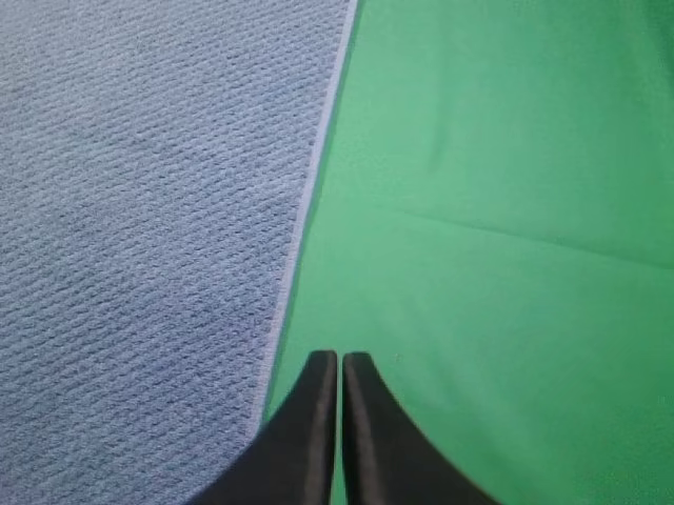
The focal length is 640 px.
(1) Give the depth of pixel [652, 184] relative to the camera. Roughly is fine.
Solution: Pixel [652, 184] sits about 43 centimeters away.
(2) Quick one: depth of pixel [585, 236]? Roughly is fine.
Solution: 42 centimeters.
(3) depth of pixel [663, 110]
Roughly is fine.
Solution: 45 centimeters from the camera.
